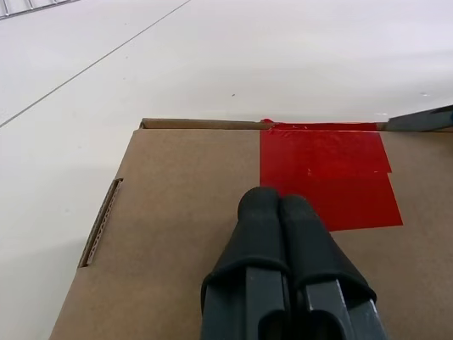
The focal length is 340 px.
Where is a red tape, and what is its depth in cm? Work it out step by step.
Position in the image: (332, 179)
Endpoints: (259, 178), (389, 181)
Apparent span = √((389 - 259)² + (181 - 178)²) = 130 px
True span ≈ 4.8 cm
Depth = focal length × true span / apparent span = 340 × 4.8 / 130 = 12.6 cm
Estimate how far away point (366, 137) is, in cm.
13.9
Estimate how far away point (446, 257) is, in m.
0.102
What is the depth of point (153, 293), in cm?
9.3
